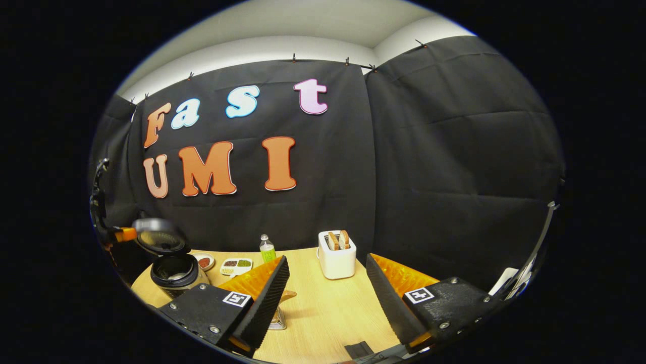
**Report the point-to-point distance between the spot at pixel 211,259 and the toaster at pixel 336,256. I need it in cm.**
68.4 cm

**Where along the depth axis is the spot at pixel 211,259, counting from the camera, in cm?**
63.3 cm

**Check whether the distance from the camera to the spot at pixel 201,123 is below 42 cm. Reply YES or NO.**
NO

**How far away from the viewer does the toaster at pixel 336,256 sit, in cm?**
54.1 cm

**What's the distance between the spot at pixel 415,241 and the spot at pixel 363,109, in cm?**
93.0 cm

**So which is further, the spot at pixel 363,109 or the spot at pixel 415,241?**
the spot at pixel 363,109

